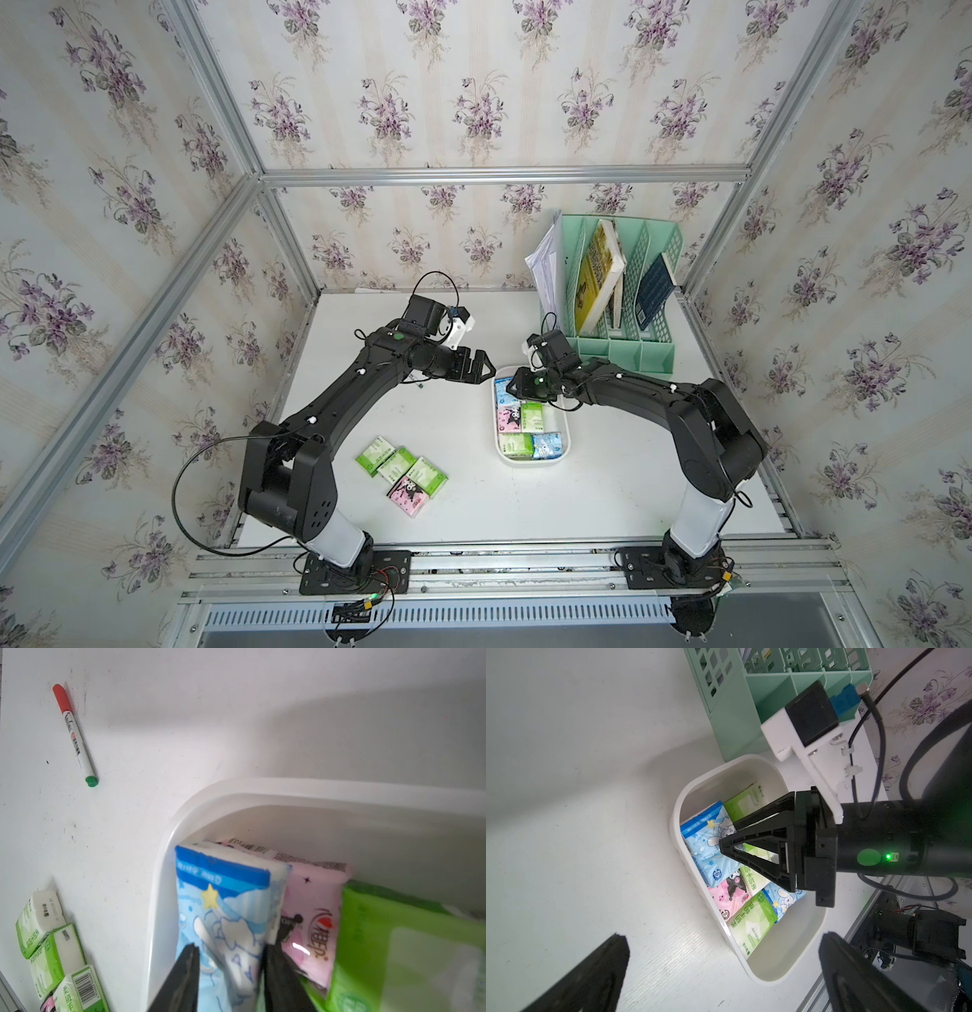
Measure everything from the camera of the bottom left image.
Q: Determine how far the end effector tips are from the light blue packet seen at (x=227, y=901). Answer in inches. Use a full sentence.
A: The distance from the fingertips to the light blue packet seen at (x=227, y=901) is 1.1 in.
